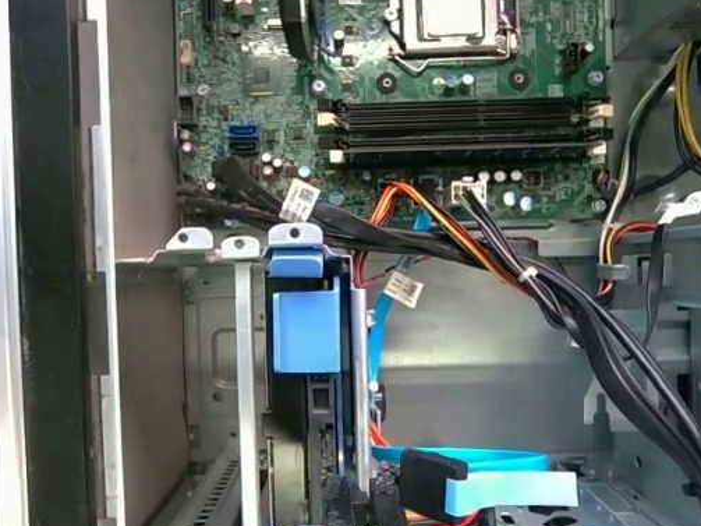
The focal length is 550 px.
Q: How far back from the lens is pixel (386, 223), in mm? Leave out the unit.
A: 280
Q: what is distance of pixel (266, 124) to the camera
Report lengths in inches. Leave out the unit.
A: 12.5
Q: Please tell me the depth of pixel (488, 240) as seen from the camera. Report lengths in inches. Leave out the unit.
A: 10.7
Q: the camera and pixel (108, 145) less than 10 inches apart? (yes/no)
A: Yes
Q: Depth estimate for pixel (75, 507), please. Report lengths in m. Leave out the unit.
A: 0.158
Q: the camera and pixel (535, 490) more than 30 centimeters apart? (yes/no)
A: No
